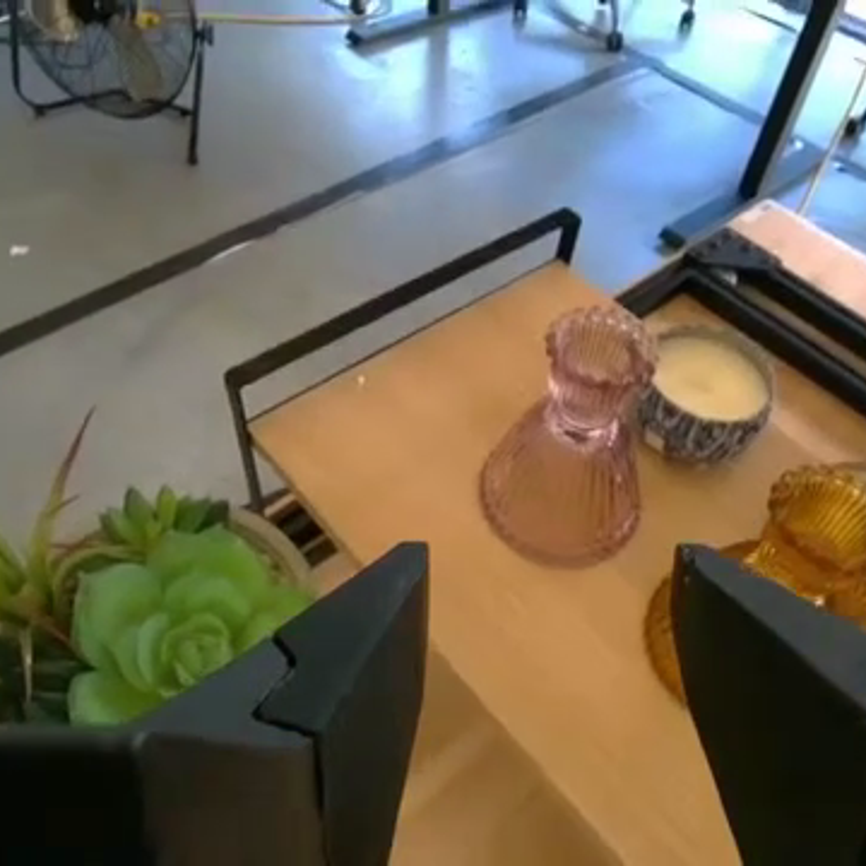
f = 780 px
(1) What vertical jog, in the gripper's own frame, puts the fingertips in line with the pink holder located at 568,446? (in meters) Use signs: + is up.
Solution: -0.047
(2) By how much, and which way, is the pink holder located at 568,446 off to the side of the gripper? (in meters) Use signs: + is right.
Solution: 0.024
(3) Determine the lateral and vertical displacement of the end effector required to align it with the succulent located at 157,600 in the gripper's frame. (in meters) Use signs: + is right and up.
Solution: -0.124, -0.093
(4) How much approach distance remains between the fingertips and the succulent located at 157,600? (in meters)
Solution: 0.144
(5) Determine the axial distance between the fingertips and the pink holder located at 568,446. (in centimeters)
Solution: 17.9
